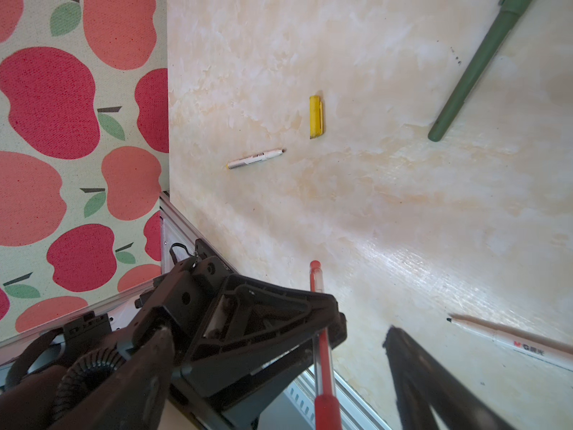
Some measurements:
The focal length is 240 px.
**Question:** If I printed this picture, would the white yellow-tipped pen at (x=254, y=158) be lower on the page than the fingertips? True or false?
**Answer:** false

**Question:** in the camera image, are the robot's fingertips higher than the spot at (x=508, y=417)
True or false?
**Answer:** true

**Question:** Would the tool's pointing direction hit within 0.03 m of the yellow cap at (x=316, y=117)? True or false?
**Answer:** false

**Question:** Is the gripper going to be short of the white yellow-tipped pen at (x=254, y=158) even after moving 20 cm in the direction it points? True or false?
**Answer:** true

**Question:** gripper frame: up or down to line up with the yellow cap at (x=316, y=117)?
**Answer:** up

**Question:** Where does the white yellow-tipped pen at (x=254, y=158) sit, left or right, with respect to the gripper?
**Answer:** left

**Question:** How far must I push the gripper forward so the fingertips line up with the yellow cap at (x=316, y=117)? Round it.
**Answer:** 22 cm

